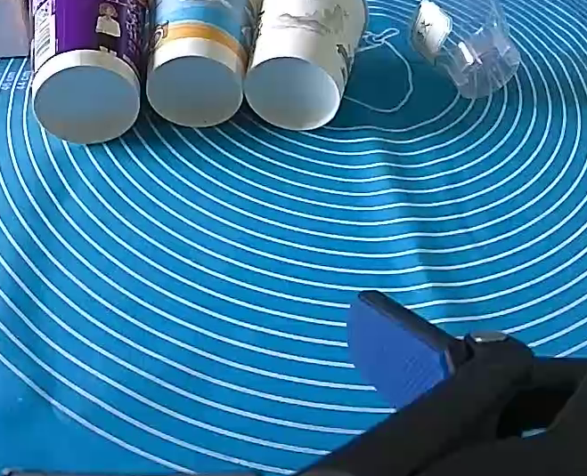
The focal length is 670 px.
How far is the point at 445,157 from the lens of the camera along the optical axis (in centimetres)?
33.8

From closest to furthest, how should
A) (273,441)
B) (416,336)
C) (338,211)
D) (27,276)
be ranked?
1. (416,336)
2. (273,441)
3. (27,276)
4. (338,211)

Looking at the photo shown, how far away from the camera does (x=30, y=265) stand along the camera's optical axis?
0.273m

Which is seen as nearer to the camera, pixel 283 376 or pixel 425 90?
pixel 283 376

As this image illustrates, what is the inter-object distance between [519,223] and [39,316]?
220 mm

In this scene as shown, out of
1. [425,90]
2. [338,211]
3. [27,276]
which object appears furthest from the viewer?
[425,90]

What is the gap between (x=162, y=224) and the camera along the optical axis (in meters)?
0.296

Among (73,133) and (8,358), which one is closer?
(8,358)

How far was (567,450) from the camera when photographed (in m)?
0.071

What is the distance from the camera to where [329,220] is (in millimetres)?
303

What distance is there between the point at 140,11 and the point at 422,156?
0.170 m

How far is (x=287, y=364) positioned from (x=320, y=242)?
2.51 inches

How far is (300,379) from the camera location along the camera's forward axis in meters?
0.248

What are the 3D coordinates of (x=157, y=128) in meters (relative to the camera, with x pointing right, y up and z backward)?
(-0.071, 0.057, -0.341)

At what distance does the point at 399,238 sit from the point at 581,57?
21.9 centimetres

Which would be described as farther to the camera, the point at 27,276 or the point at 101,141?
the point at 101,141

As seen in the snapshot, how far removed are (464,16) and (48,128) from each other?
23.6cm

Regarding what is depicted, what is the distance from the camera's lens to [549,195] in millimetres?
322

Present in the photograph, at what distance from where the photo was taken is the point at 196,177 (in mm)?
318

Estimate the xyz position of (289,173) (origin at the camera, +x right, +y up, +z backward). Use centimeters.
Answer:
(-0.2, 3.1, -32.3)

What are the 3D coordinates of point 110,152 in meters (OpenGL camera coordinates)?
(-0.093, 0.043, -0.327)

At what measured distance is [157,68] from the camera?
1.027ft

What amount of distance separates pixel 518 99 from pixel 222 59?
18.1 cm
